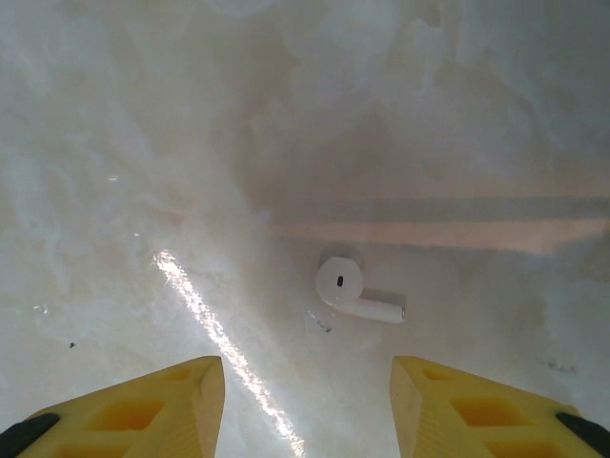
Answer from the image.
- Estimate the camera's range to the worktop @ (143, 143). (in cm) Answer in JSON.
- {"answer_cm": 12.9}
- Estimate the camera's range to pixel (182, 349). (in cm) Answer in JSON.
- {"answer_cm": 13.9}
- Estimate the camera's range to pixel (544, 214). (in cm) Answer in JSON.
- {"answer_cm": 12.4}
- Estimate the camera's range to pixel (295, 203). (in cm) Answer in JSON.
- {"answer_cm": 12.9}
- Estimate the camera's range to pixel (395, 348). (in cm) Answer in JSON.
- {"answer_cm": 13.4}
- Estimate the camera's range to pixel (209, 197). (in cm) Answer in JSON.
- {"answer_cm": 13.0}
